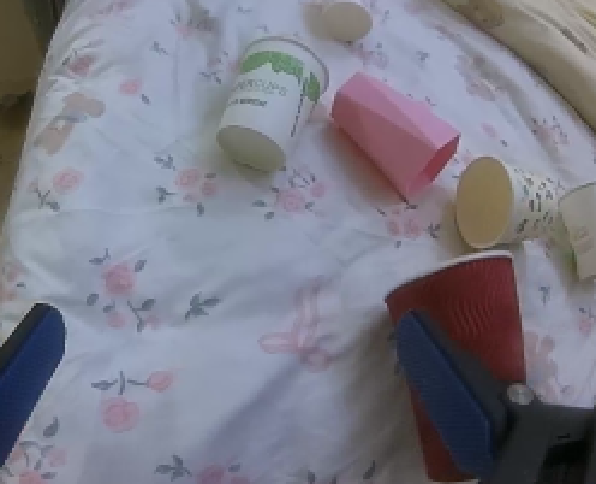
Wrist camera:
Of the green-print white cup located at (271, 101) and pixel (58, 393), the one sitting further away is the green-print white cup located at (271, 101).
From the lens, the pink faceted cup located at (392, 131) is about 27.3 cm away.
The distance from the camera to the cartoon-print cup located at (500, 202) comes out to 26.1 cm.
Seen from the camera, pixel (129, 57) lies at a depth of 29.2 cm.
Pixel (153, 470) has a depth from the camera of 16.8 cm.
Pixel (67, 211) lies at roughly 21.6 cm from the camera.
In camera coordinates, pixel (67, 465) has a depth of 15.2 cm.
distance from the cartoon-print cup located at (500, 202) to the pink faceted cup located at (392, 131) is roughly 9.7 cm
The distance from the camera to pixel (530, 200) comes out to 25.8 cm.
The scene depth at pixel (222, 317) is 23.2 cm.
